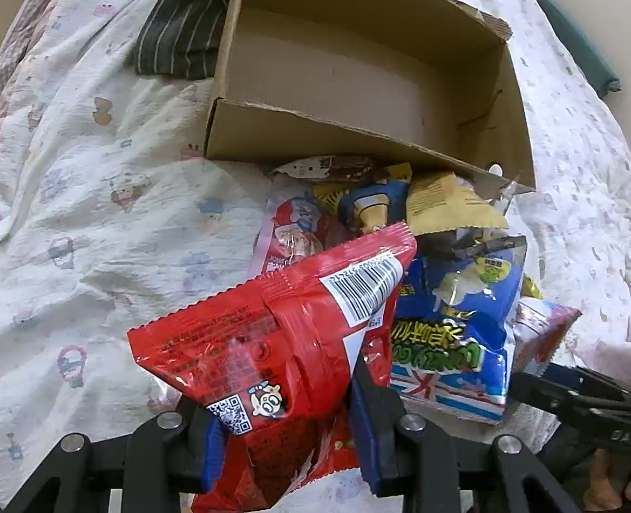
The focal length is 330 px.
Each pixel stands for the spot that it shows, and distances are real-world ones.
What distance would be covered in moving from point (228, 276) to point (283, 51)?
220 millimetres

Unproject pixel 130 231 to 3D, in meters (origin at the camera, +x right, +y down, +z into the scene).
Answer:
(-0.117, -0.017, 0.188)

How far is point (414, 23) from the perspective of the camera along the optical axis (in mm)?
274

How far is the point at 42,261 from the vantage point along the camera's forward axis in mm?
169

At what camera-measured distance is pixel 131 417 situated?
0.521 ft

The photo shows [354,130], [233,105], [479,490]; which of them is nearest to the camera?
[479,490]

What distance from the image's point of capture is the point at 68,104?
201 mm

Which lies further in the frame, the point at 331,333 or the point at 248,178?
the point at 248,178

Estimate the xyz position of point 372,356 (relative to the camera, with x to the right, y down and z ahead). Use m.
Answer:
(0.021, 0.036, 0.115)

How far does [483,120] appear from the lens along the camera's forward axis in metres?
0.314

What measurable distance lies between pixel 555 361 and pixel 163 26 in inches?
20.75

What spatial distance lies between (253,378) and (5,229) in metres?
0.237

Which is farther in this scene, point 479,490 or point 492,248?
point 492,248

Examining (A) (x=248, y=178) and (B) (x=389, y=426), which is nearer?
(B) (x=389, y=426)

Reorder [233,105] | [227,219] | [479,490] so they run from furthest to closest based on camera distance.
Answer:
[227,219]
[233,105]
[479,490]

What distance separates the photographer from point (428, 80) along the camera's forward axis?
1.122 feet

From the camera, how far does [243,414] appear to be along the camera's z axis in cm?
8.2

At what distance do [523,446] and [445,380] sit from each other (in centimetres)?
12.5

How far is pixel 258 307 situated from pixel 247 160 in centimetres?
17.0

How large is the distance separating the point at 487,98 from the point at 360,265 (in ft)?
1.040

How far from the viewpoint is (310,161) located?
23.4 cm

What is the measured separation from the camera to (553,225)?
14.82 inches

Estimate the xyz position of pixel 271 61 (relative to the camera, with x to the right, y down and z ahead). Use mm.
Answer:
(-37, -181, 267)
